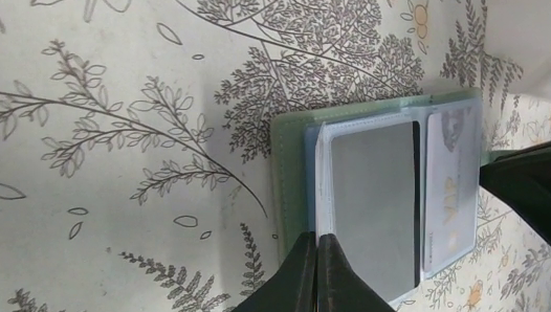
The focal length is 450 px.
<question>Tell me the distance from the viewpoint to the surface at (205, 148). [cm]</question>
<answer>15.3 cm.</answer>
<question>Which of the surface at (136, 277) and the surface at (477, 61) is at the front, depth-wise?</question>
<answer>The surface at (136, 277).</answer>
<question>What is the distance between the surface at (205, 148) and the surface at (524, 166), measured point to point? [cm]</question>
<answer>17.4 cm.</answer>
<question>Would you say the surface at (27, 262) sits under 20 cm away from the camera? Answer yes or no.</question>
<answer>Yes.</answer>
